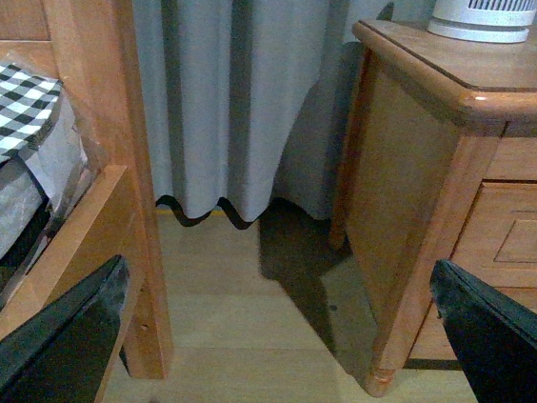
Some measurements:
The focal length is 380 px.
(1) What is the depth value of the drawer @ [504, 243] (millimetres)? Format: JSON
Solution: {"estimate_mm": 421}
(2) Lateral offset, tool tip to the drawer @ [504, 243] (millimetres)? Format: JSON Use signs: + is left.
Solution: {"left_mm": -282}
